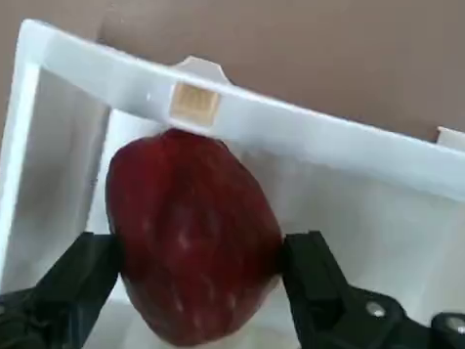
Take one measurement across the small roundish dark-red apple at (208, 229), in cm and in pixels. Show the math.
Actual size ≈ 5.4 cm
Endpoints: (124, 255), (272, 211)
Size in the image = √((272 - 124)² + (255 - 211)²) = 154 px
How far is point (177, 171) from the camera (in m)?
0.13
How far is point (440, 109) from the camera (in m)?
0.20
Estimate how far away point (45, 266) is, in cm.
17.9
